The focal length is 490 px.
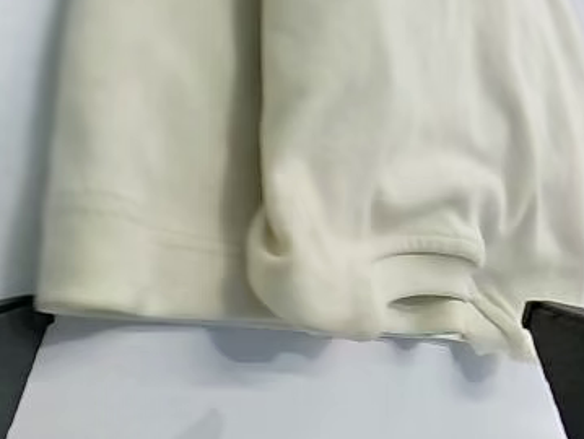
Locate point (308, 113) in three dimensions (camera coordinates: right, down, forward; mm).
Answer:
(4, -23, 112)

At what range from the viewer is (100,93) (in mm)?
89

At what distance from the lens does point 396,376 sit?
7.62 inches

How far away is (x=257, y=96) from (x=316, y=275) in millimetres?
42

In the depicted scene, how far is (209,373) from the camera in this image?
0.121 meters

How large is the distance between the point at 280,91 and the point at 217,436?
86 mm

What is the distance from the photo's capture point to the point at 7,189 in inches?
3.44

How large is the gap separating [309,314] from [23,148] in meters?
0.065

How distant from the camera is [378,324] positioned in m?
0.114

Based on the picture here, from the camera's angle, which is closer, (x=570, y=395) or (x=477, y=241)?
(x=570, y=395)

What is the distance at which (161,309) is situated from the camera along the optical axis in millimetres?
96

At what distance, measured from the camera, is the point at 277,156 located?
0.351ft

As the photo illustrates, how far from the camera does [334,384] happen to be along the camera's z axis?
0.163 metres

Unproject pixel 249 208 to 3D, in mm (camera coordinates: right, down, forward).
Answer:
(-10, -2, 113)

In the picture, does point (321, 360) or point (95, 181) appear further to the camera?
point (321, 360)

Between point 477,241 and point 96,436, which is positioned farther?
point 477,241

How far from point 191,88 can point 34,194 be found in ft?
0.118

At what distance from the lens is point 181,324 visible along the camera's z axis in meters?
0.113

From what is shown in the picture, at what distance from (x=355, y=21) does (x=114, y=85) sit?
0.194 feet

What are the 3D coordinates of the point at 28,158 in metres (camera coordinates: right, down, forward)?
(-0.047, -0.011, 0.090)
